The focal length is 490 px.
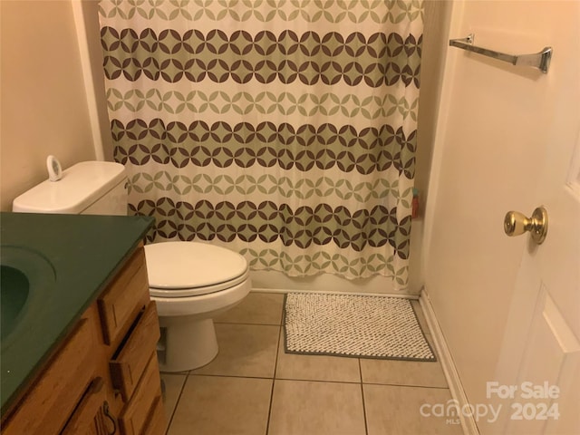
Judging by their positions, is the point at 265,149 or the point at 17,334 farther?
the point at 265,149

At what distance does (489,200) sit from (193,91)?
3.98 feet

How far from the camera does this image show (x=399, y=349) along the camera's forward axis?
6.66ft

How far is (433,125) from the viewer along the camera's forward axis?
2.12 meters

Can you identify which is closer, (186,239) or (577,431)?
(577,431)

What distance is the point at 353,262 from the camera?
2.28 m

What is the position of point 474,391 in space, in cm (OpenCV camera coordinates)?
(59, 56, 159)

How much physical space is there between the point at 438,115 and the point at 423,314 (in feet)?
2.93

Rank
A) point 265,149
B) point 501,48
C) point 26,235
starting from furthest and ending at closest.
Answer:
point 265,149
point 501,48
point 26,235

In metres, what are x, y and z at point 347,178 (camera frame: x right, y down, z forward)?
(0.25, -0.17, 2.12)

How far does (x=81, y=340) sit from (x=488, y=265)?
3.76 feet

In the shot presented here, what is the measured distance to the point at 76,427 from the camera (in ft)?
2.75

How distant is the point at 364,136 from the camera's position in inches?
79.9

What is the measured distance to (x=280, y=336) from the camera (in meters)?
2.11

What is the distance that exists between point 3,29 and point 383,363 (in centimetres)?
176

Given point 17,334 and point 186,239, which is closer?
point 17,334

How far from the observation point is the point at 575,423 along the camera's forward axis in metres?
0.81

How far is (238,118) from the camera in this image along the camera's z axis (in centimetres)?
203

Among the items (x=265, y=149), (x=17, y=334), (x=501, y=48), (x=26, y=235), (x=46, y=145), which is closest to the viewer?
(x=17, y=334)

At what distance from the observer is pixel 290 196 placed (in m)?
2.16

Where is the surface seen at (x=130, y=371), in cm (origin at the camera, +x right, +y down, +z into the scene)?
(-34, 33, 106)

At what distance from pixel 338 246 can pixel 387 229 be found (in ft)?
0.76

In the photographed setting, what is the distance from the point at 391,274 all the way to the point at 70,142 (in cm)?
149
